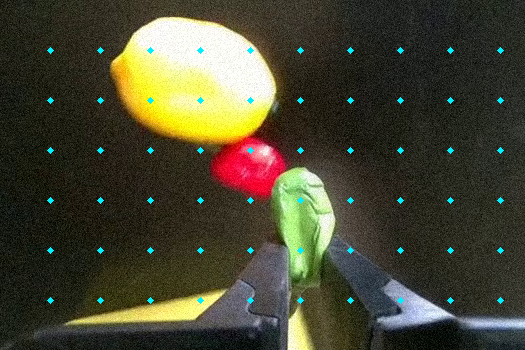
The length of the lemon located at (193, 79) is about 0.07 metres.
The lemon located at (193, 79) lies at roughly 0.14 metres from the camera.
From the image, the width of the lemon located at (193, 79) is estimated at 0.05 metres.
